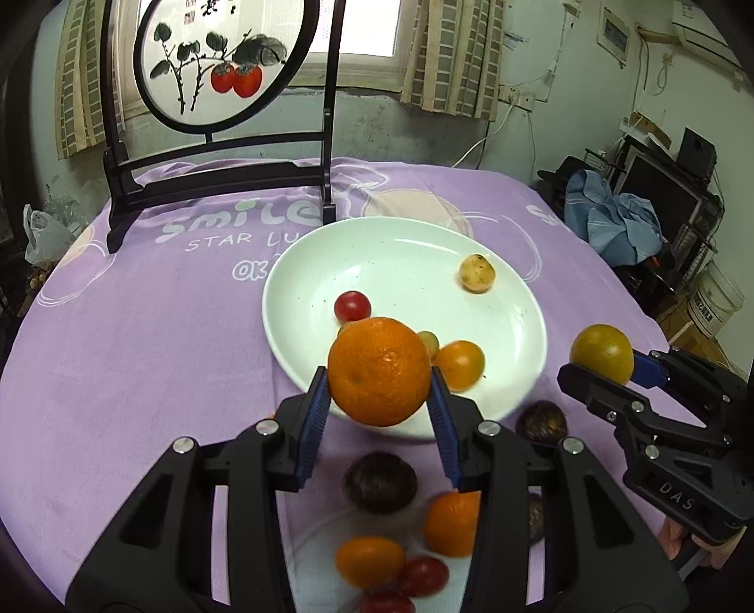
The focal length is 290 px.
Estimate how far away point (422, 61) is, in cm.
62.7
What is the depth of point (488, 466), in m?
0.066
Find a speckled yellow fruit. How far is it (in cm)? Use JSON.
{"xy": [478, 272], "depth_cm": 28.0}
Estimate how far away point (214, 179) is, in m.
0.350
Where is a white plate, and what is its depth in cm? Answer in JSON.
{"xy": [401, 254], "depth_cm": 32.2}
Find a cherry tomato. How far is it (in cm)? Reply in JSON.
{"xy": [352, 306], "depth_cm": 23.0}
